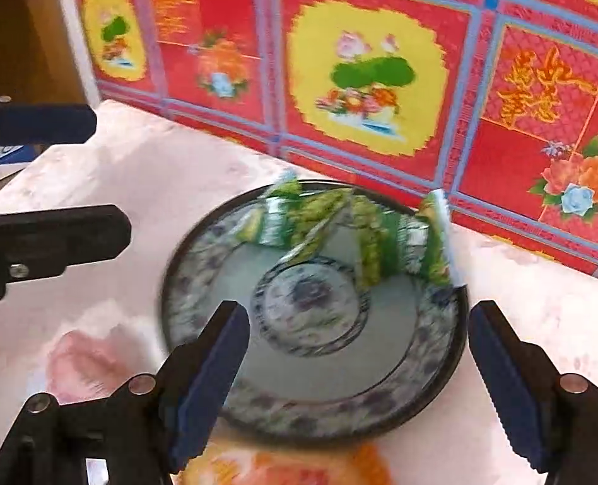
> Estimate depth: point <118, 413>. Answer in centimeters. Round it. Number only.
7
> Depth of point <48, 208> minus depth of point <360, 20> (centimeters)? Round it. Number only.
9
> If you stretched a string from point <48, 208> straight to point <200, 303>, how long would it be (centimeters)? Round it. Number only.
19
